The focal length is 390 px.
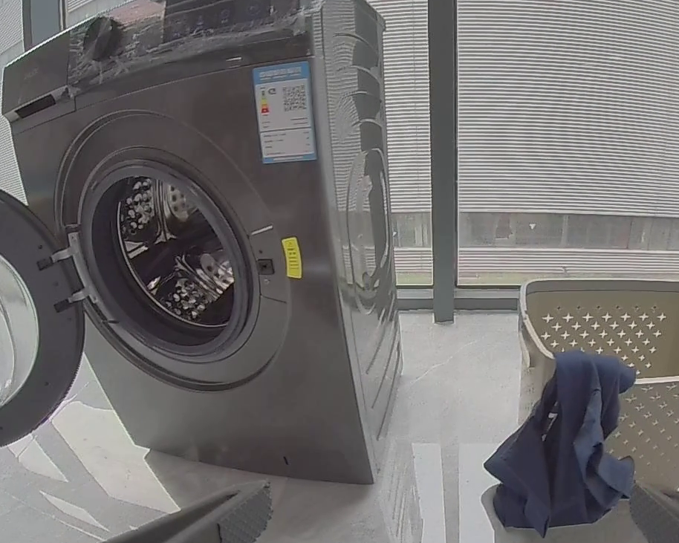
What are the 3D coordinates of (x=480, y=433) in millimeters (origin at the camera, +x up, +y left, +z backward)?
(-352, -291, -749)

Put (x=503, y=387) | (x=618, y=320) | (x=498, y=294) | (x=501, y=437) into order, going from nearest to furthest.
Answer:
(x=618, y=320) → (x=501, y=437) → (x=503, y=387) → (x=498, y=294)

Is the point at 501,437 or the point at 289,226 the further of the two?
the point at 501,437

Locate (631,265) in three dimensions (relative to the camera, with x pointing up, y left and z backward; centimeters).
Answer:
(3.2, -99.7, -108.2)

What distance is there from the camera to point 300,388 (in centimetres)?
59.6

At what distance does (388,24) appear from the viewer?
1.00m

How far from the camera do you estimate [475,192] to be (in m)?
1.15

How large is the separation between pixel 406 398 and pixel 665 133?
113.1 centimetres

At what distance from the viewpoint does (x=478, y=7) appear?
36.75 inches

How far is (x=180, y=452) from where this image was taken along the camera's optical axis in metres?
0.80

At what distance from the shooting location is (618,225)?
1048mm

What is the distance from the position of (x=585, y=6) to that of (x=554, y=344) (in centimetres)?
97.8

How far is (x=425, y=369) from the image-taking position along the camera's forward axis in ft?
3.24

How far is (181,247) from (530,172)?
1.00 meters

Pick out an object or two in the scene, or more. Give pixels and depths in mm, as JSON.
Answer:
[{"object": "basket", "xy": [640, 355], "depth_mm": 606}]

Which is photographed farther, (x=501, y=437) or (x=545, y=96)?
(x=545, y=96)

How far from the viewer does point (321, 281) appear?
0.50m

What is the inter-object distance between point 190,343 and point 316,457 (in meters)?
0.30
